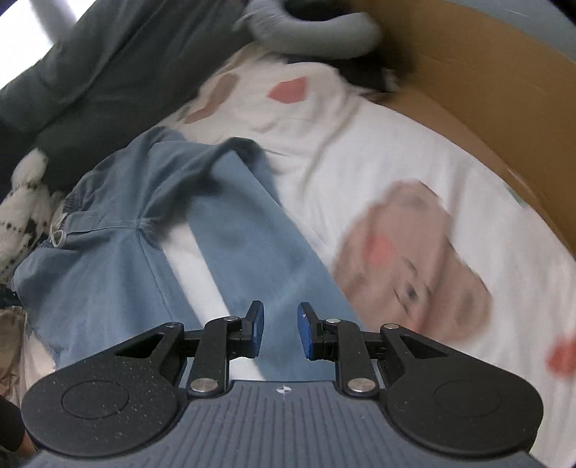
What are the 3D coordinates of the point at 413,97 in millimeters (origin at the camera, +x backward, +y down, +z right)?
(-450, -302, 260)

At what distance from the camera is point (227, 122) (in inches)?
18.64

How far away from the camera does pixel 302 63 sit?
0.442 m

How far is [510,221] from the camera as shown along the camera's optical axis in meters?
0.258

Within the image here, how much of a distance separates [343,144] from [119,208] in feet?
1.248

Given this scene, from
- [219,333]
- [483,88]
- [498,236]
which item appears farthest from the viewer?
[483,88]

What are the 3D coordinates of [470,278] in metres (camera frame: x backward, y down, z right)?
(-0.243, 0.038, 0.201)

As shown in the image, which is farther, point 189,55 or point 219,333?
point 189,55

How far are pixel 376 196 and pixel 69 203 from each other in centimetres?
56.0

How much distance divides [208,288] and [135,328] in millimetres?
111

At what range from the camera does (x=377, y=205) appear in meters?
0.318

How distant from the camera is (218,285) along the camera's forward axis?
30.4 centimetres

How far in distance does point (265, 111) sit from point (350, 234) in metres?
0.293

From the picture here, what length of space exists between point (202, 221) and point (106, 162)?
32.9 centimetres

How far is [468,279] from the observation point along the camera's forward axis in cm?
24.4

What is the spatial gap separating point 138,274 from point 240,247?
157 mm

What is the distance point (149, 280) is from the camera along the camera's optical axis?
1.074 feet

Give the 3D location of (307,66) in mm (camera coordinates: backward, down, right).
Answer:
(-435, -341, 39)

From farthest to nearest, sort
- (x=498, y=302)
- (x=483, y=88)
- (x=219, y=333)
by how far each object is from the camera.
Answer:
(x=483, y=88)
(x=498, y=302)
(x=219, y=333)

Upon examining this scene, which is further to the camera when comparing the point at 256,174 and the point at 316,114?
the point at 316,114

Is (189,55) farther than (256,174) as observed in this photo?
Yes

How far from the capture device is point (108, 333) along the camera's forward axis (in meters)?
0.293

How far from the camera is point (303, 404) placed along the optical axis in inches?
1.95
